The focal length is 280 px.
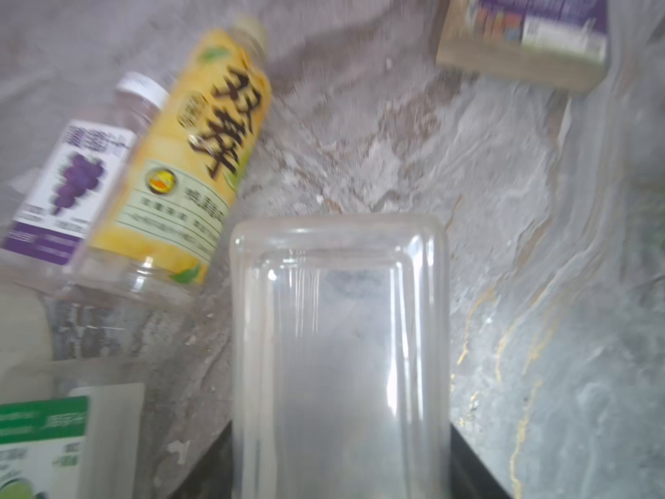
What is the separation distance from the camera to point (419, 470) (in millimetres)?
68

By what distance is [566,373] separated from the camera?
169 mm

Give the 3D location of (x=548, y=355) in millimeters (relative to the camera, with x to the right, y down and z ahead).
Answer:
(137, 63, 173)

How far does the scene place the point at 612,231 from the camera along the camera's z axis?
0.196m

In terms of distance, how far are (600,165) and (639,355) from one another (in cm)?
13.0

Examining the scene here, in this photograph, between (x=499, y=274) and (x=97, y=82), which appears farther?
(x=97, y=82)

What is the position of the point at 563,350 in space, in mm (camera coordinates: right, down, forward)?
(147, 60, 174)

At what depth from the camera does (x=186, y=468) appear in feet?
0.541

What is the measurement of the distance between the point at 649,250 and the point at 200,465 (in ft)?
0.935

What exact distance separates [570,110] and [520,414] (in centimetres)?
22.7

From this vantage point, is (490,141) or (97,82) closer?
(490,141)

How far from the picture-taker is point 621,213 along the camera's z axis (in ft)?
0.657

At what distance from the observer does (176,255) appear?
15.7 cm

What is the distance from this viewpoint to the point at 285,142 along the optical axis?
238 mm

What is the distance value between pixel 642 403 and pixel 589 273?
76mm

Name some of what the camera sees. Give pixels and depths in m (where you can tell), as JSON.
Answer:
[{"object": "clear bottle", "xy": [340, 323]}, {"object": "green-labelled bottle", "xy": [39, 431], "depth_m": 0.139}, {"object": "grey marbled tabletop", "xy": [528, 259], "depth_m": 0.194}, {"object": "purple grape-labelled bottle", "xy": [70, 185], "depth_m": 0.188}, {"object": "yellow-labelled bottle", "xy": [199, 142], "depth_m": 0.172}]

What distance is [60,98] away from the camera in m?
0.271

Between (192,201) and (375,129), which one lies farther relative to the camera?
(375,129)
